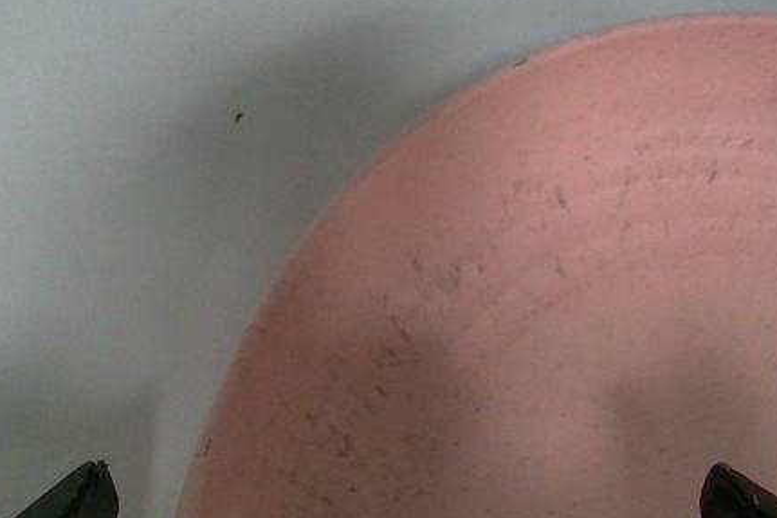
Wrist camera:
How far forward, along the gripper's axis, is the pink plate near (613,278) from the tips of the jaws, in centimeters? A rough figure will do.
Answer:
Projected onto the approach axis, the distance from the fingertips to the pink plate near (613,278) comes to 5 centimeters.
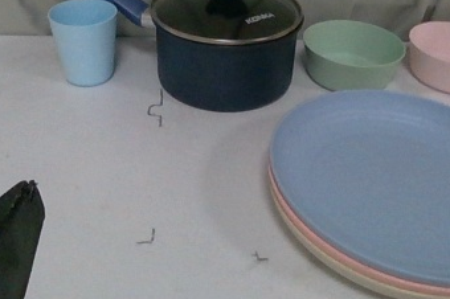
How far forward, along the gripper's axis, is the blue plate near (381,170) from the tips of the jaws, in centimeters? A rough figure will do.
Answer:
Projected onto the approach axis, the distance from the fingertips to the blue plate near (381,170) comes to 29 centimeters.
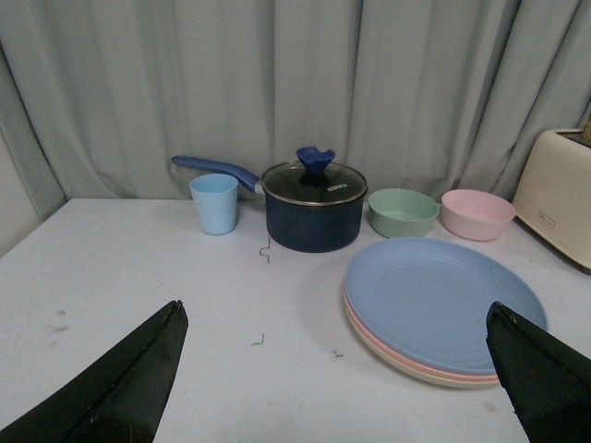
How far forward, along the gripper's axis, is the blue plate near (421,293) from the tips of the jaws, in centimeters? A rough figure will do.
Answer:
Projected onto the approach axis, the distance from the fingertips to the blue plate near (421,293) comes to 29 centimeters.
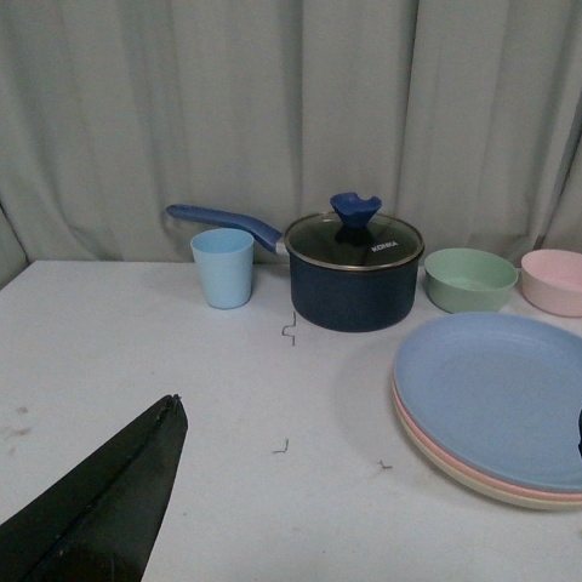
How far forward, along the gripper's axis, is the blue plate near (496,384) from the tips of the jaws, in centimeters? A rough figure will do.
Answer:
Projected onto the approach axis, the distance from the fingertips to the blue plate near (496,384) comes to 29 centimeters.
